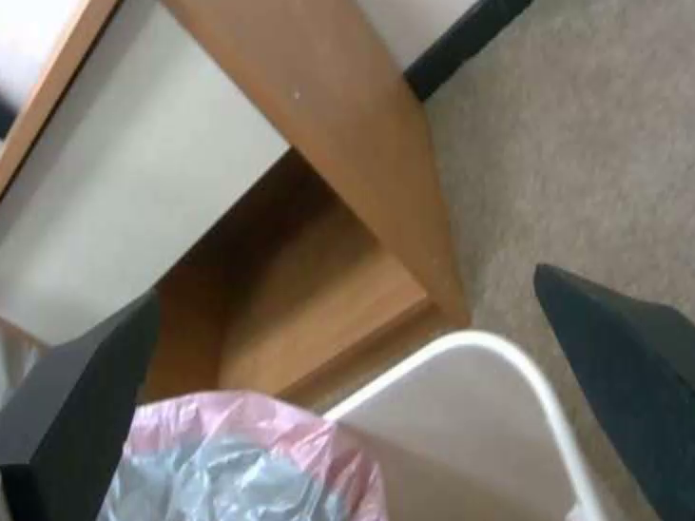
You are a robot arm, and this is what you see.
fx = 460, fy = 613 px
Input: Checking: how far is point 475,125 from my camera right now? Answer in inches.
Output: About 25.9 inches from the camera.
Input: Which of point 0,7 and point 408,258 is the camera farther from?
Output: point 0,7
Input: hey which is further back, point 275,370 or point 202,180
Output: Point 275,370 is further.
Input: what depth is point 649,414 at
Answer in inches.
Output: Approximately 3.4 inches.
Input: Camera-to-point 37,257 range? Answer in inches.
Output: 16.9 inches.
